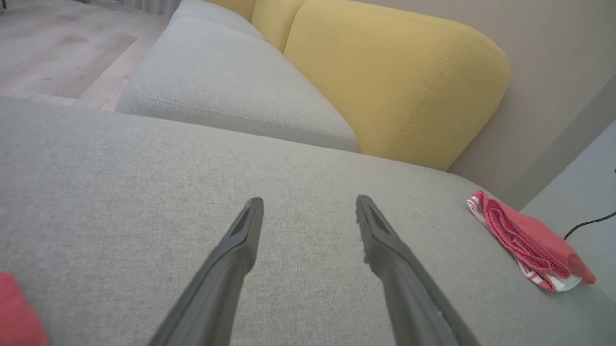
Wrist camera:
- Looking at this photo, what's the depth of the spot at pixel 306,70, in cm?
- About 109.7cm.
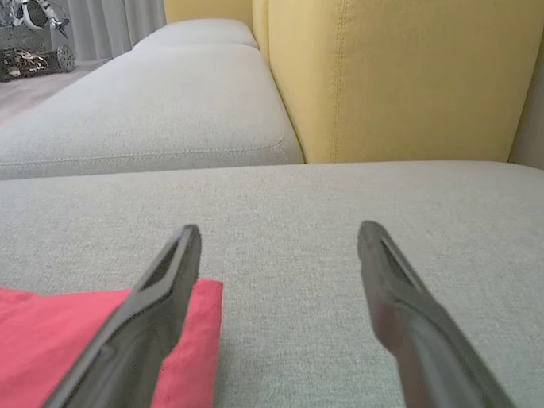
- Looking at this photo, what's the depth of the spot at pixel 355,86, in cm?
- About 54.1cm.
